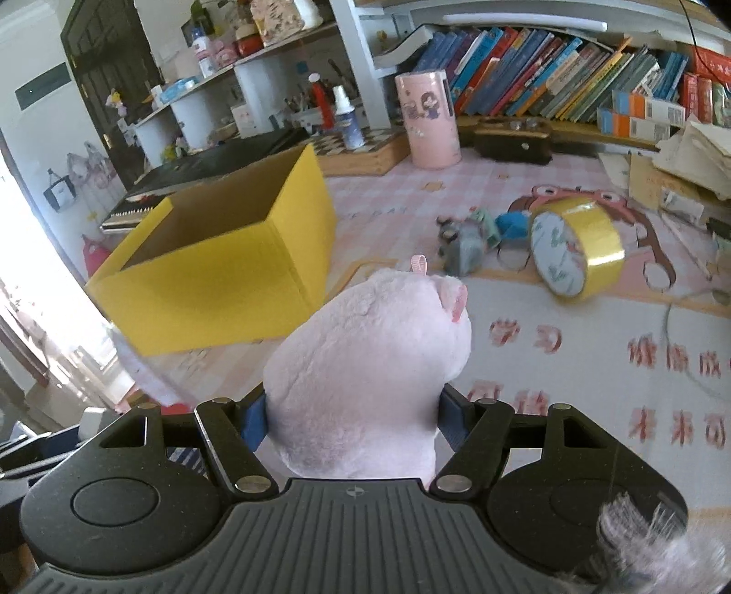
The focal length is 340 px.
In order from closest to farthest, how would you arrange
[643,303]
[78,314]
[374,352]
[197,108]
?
[374,352], [643,303], [197,108], [78,314]

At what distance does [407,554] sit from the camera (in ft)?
0.131

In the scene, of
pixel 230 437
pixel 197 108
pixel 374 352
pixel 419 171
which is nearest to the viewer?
pixel 230 437

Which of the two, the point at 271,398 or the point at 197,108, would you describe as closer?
the point at 271,398

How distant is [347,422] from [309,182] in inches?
12.16

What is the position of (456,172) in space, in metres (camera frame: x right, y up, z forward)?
(0.161, 0.202, 0.486)

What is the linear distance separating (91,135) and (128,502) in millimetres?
2819

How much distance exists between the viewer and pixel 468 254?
0.955 ft

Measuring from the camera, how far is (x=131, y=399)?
100.6 centimetres

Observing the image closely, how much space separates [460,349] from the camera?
118 millimetres

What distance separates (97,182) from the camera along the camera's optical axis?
186.4 cm

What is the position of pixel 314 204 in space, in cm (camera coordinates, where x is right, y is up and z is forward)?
(-4.2, 10.8, 36.2)

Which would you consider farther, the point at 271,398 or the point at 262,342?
the point at 262,342

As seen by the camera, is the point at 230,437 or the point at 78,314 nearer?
the point at 230,437

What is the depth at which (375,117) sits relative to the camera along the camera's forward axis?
0.621m

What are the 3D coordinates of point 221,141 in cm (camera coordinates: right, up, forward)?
(-46.8, 57.6, 105.9)

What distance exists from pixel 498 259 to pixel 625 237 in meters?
0.164

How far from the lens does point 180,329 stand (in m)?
0.316

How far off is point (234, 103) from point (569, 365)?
1.362 metres

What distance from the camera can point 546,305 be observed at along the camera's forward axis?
0.258m

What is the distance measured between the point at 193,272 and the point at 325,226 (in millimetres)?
177

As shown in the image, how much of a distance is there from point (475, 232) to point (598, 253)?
12.2 cm

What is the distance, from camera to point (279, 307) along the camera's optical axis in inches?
11.43
